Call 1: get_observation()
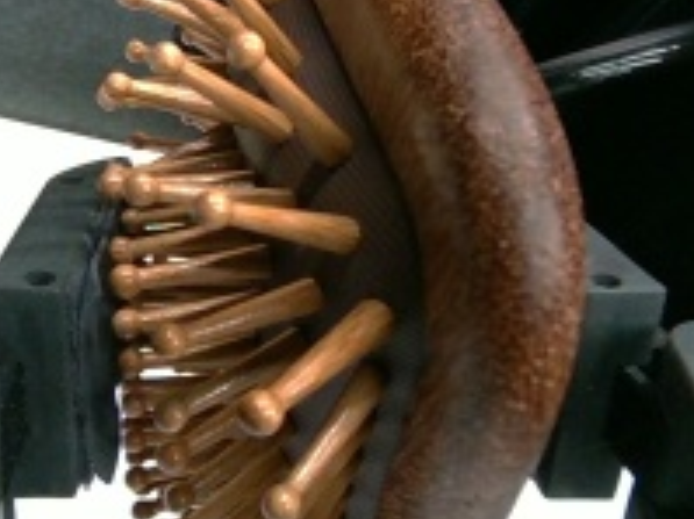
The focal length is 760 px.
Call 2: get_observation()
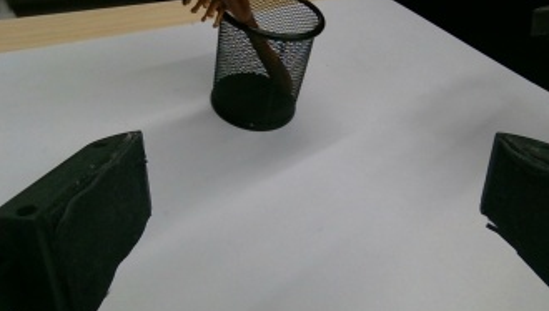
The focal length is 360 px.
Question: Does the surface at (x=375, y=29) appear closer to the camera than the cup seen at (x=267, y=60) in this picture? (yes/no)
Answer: No.

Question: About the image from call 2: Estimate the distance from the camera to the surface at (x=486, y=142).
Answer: 0.393 m.

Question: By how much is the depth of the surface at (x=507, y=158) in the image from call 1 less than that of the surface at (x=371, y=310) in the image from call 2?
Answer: 0.170 m.

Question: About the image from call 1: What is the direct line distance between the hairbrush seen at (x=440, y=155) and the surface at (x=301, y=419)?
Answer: 0.034 m.

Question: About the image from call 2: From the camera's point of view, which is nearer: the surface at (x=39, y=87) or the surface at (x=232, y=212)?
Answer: The surface at (x=232, y=212).

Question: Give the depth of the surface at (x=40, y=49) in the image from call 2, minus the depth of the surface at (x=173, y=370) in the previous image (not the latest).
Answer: 0.269 m.

